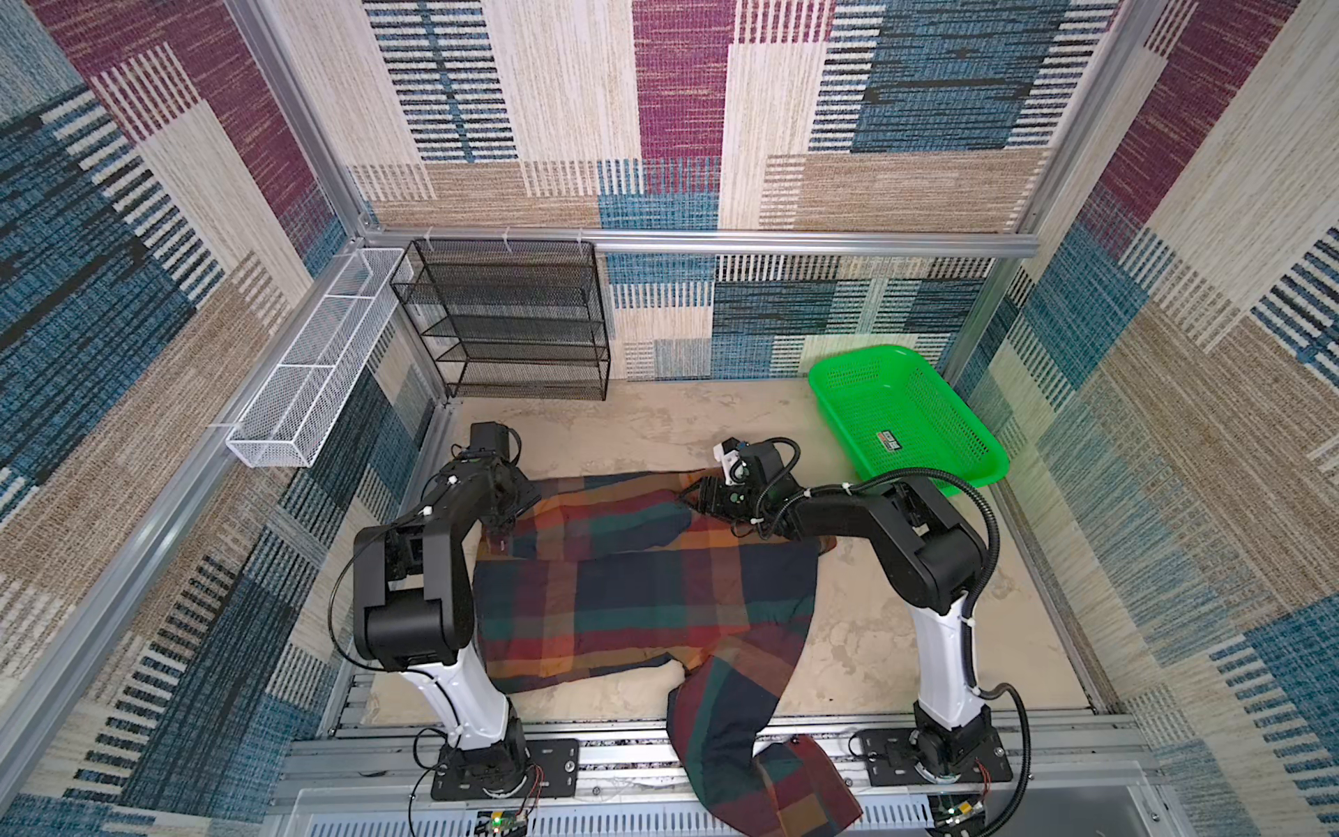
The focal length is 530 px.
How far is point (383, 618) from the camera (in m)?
0.486
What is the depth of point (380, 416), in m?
1.022
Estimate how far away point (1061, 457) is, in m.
0.920
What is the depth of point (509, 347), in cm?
118.3
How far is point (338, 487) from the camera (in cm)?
89.0
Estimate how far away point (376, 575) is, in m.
0.494
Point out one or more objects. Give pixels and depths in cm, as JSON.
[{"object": "black wire mesh shelf", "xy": [496, 318], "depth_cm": 112.8}, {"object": "aluminium back crossbar", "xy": [1024, 242], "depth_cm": 96.3}, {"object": "aluminium frame post", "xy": [1024, 234], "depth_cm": 96.3}, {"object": "white wire mesh tray", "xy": [298, 407], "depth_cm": 73.1}]
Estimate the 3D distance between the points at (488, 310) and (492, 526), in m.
0.486
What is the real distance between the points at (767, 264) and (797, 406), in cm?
32.5
